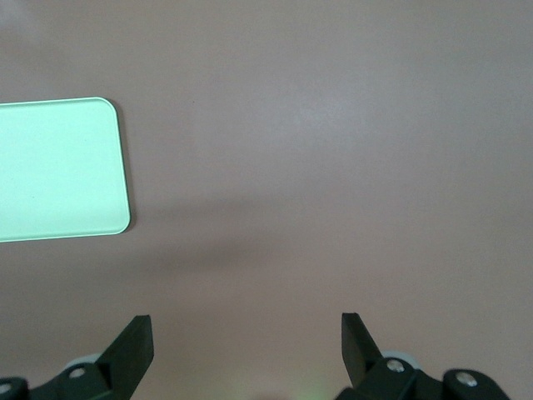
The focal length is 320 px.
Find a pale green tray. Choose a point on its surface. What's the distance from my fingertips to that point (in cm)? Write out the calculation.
Where the fingertips would meet: at (247, 318), depth ~ 16.4 cm
Pale green tray: at (62, 167), depth ~ 62.8 cm
Ahead = object depth - fingertip depth = 62.8 - 16.4 = 46.4 cm
Right of the fingertips ~ -39.5 cm
Down from the fingertips ~ -12.7 cm
Straight-line distance = sqrt(ahead**2 + right**2 + down**2) = sqrt(46.4**2 + (-39.5)**2 + (-12.7)**2) = 62.2 cm
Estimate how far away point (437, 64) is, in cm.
60.6
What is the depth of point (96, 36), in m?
0.594
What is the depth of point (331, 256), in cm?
66.3
